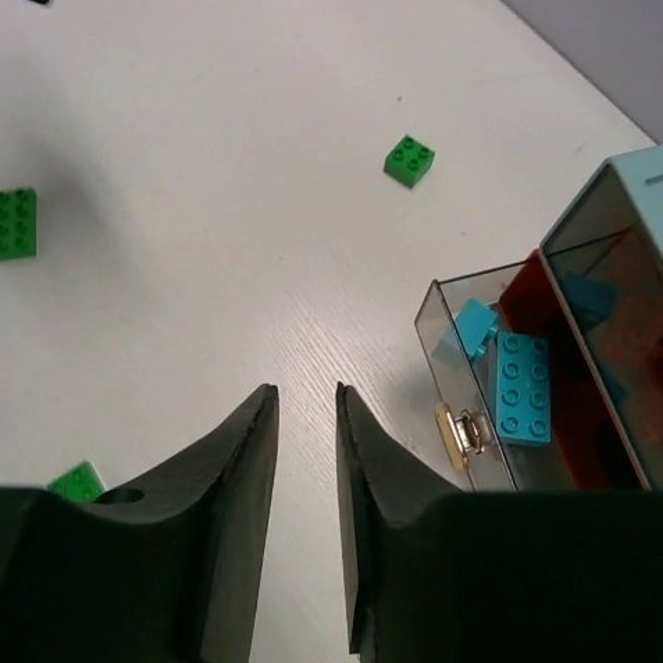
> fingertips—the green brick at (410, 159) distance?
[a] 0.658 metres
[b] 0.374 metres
[b] 0.374 metres
